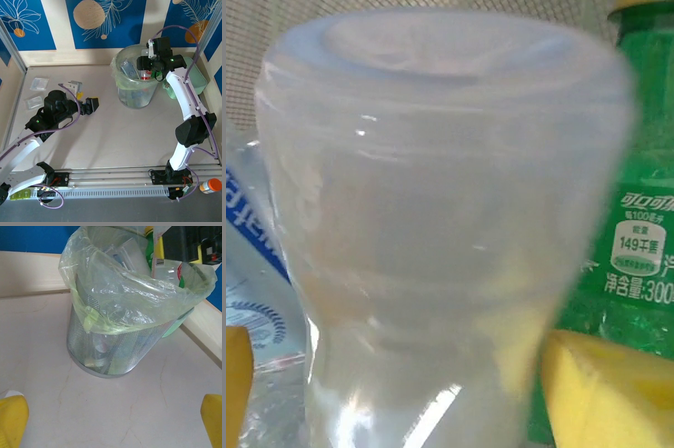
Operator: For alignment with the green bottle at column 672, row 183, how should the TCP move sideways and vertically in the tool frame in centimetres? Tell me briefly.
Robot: Adjust 7 centimetres to the right and 3 centimetres up.
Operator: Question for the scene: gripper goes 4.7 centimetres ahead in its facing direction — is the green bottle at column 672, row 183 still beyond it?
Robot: No.
